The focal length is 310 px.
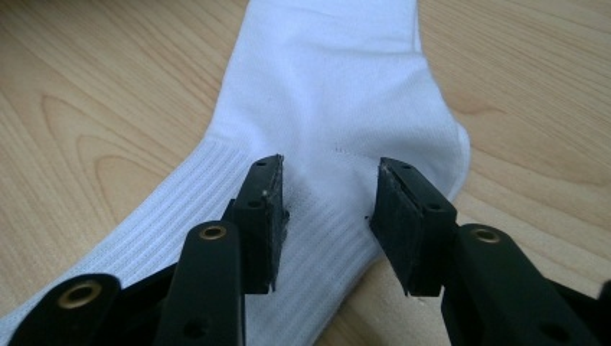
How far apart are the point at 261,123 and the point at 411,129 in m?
0.053

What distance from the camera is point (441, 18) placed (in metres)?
0.164

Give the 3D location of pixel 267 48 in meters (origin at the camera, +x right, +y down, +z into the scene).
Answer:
(-0.017, -0.056, 0.140)

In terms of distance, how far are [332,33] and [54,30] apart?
14.0cm

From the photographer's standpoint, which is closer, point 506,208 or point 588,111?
point 506,208

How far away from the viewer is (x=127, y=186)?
0.385 feet

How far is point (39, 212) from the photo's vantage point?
0.112 metres

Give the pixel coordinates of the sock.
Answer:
[324,87]

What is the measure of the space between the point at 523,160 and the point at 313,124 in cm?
8.6

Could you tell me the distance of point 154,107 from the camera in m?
0.135

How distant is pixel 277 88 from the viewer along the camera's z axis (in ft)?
0.415

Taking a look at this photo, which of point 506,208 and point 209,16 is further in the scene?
point 209,16

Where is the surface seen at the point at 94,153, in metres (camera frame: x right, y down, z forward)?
(-0.084, -0.008, 0.124)

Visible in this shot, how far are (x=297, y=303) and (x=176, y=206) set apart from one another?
0.158 ft

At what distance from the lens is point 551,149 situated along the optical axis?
0.126 meters

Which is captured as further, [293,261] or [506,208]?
[506,208]

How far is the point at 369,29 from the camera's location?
0.481 ft

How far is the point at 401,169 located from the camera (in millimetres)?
86
